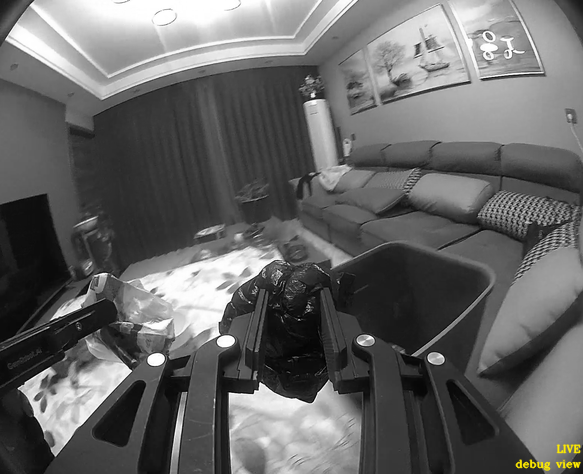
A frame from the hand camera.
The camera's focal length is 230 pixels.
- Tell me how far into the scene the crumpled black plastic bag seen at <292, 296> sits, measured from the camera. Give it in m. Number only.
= 0.1
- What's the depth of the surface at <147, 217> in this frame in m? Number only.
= 2.8
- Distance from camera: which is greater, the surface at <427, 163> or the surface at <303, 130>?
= surface at <303, 130>
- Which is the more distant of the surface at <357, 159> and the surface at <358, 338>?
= surface at <357, 159>
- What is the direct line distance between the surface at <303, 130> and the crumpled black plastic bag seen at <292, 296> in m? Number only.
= 3.5
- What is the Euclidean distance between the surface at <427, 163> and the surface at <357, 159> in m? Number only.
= 1.1
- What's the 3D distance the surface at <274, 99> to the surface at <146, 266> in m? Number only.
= 2.9
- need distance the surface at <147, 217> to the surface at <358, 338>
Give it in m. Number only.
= 3.4
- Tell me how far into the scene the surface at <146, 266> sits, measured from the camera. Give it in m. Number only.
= 2.7
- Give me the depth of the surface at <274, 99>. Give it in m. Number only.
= 3.0
